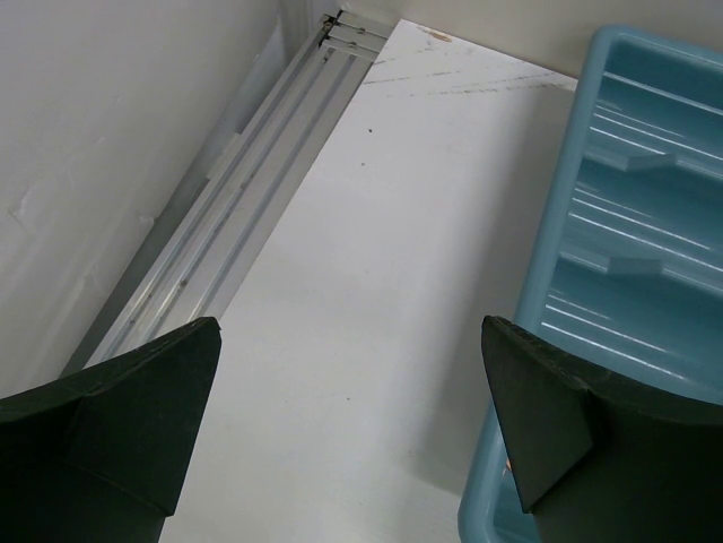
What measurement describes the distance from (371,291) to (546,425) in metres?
0.319

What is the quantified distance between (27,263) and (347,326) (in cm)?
26.2

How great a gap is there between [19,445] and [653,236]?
0.506 m

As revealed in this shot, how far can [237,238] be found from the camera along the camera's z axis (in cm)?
44.6

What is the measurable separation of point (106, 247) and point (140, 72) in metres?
0.165

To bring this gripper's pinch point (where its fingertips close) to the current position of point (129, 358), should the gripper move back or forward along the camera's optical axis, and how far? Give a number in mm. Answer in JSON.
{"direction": "back", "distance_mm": 45}

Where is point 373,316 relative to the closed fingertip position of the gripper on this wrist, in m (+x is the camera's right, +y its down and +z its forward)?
(0.014, 0.019, 0.257)

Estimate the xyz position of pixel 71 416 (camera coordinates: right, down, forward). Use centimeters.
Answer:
(-5.1, 2.4, 7.6)

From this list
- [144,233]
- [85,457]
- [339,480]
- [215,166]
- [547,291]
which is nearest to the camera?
[85,457]

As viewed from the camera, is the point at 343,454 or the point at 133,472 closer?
the point at 133,472

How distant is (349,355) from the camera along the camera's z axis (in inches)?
15.35

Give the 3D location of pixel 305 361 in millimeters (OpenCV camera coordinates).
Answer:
(-52, 73, 386)

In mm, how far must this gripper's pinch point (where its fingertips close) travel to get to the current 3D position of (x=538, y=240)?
246

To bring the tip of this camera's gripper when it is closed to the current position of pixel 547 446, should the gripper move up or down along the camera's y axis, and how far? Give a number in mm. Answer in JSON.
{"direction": "down", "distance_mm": 21}

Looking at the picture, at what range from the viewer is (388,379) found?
15.09 inches

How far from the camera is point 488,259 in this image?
0.435m

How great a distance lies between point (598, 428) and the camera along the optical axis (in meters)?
0.076

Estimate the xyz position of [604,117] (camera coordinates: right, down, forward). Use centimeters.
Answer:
(26.3, -17.6, 47.9)

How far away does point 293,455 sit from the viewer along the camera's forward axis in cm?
35.5

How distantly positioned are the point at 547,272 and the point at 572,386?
266mm

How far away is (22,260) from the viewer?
339 millimetres

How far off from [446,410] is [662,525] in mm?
321

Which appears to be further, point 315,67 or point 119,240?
point 315,67

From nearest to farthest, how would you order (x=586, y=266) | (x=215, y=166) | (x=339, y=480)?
(x=339, y=480) → (x=586, y=266) → (x=215, y=166)

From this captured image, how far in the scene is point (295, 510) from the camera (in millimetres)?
339

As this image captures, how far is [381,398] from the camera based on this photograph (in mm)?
377

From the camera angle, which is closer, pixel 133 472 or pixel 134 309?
pixel 133 472
